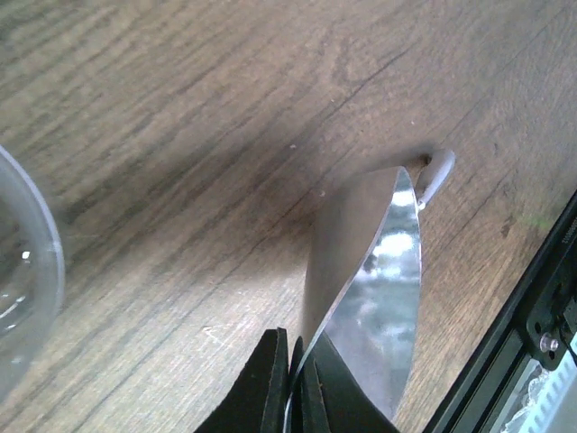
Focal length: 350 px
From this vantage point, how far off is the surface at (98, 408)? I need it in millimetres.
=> The estimated depth of the surface at (98, 408) from the camera is 136 mm.
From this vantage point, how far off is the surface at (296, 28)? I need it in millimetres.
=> The estimated depth of the surface at (296, 28) from the camera is 163 mm.
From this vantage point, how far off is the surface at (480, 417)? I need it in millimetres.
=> The estimated depth of the surface at (480, 417) from the camera is 256 mm.
